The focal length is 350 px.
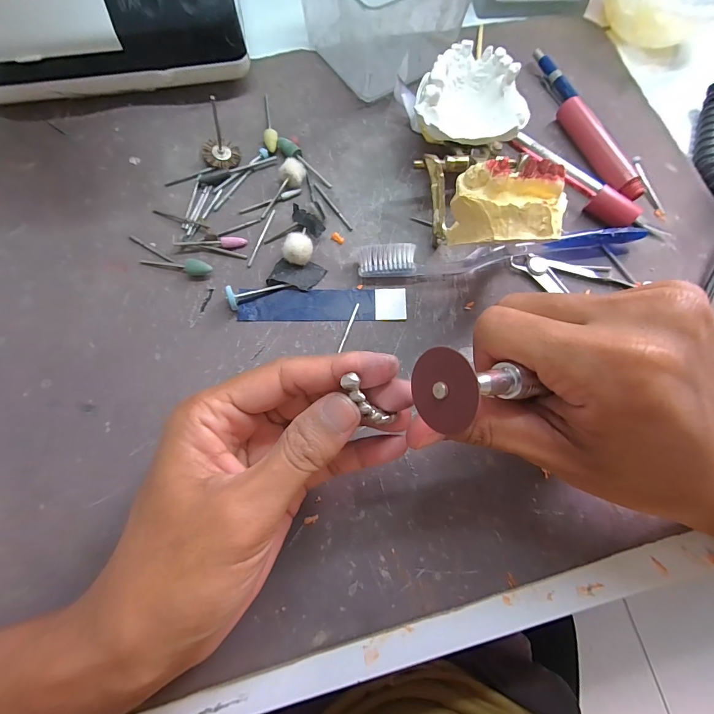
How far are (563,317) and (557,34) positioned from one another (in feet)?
1.053

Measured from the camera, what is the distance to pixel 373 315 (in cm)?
21.8

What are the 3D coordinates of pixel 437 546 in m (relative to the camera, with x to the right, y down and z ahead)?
(0.043, 0.100, 0.185)

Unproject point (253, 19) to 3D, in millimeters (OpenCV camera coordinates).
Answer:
(-83, -270, 281)

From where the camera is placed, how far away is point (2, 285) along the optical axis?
21.2 cm

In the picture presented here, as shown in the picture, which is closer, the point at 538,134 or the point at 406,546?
the point at 406,546

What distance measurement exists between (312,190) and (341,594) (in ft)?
0.801

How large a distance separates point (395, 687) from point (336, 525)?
0.285 m

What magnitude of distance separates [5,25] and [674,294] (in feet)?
1.161

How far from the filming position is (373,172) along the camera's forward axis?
25.0 cm

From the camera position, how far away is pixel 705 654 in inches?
29.57

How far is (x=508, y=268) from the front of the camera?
0.232 meters

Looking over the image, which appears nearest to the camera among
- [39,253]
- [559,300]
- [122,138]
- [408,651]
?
[559,300]

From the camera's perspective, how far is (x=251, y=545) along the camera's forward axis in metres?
0.115

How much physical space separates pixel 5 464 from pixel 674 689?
1289 millimetres

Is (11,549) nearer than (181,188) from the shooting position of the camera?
Yes

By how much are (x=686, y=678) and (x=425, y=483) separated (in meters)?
1.109

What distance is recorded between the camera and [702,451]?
0.358ft

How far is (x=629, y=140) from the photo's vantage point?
0.265 metres

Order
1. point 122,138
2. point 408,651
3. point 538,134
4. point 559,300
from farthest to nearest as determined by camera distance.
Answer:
point 538,134 → point 122,138 → point 408,651 → point 559,300

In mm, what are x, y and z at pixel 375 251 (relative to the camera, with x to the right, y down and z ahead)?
(12, -65, 217)

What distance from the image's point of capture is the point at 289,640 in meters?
0.171
